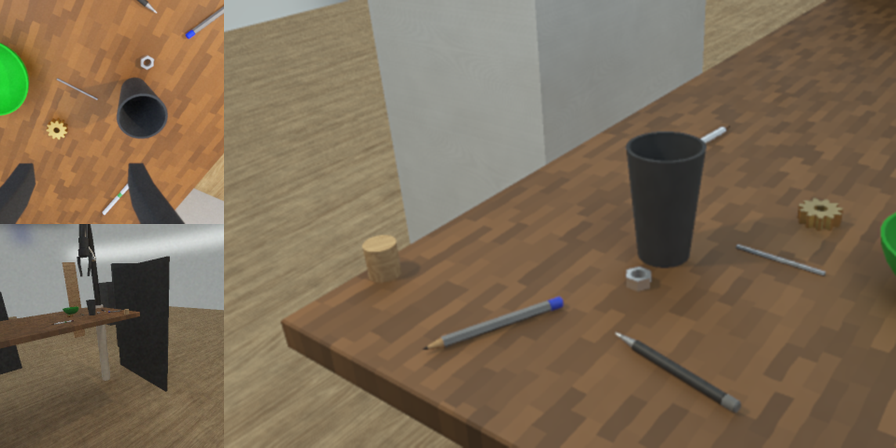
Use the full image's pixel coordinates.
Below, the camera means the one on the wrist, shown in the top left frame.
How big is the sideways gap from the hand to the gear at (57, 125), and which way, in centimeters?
left 6.2
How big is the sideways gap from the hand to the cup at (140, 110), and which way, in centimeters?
right 8.1
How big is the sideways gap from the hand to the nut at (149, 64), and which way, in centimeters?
right 9.5
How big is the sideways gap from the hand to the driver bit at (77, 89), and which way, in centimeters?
left 2.5
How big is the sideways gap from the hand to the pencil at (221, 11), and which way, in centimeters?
right 18.9
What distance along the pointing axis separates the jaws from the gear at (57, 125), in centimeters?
25.8
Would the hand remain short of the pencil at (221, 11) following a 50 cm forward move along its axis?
no
